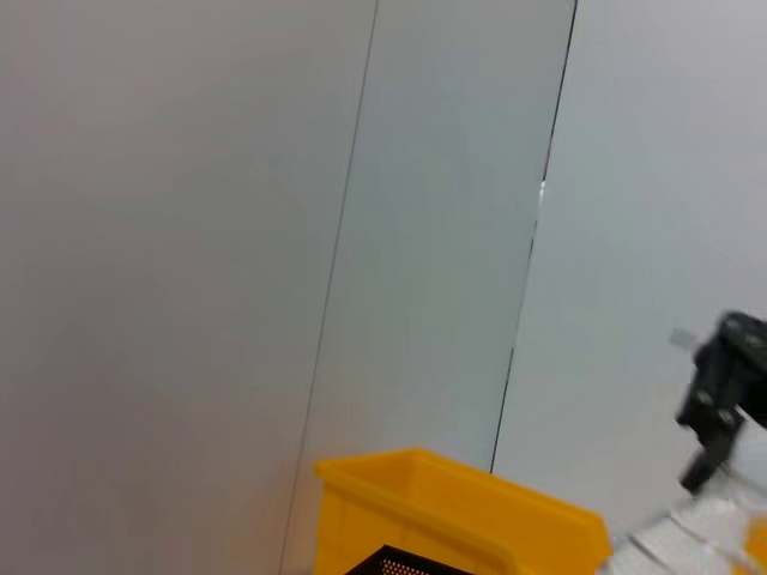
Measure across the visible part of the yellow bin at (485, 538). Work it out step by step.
Physical span ≈ 21.1 cm
Opposite edges: (321, 512), (589, 512)
Span in pixels = 589 - 321 = 268 px
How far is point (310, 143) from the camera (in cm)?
57.7
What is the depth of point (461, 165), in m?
0.785
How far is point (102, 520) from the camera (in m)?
0.463
